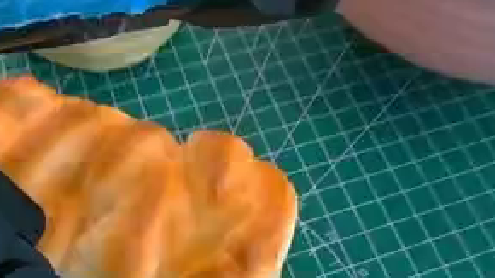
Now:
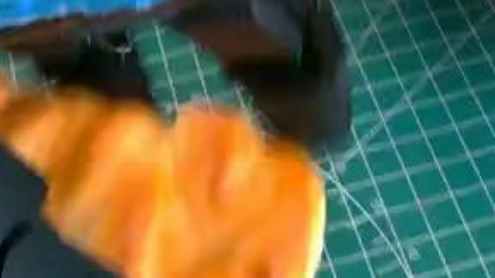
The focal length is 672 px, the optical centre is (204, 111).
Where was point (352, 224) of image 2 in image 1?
[312, 250]
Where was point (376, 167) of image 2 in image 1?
[329, 205]
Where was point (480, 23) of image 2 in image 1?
[406, 86]
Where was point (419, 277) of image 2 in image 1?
out of view
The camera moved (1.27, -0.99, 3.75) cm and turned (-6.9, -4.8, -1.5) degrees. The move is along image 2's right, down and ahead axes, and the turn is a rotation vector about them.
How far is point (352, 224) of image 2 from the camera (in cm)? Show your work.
In image 1: (312, 250)
Lens distortion: small
Without the rotation = (312, 250) rotated by (6.9, 4.8, 1.5) degrees = (366, 172)
Disparity in y = 172 - 224 = -52 px
Pixels from centre = 172 - 111 = 61 px
Depth = (focal length · move down - pixels from centre · move ahead) / disparity = (672 · (-0.99) - 61 · 3.75) / (-52) = (-665.28 - 228.75) / (-52) = -894.03 / (-52) = 17.2 cm
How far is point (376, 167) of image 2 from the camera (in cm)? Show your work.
In image 1: (329, 205)
Lens distortion: small
Without the rotation = (329, 205) rotated by (6.9, 4.8, 1.5) degrees = (385, 128)
Disparity in y = 128 - 167 = -39 px
Pixels from centre = 128 - 111 = 17 px
Depth = (focal length · move down - pixels from centre · move ahead) / disparity = (672 · (-0.99) - 17 · 3.75) / (-39) = (-665.28 - 63.75) / (-39) = -729.03 / (-39) = 18.7 cm
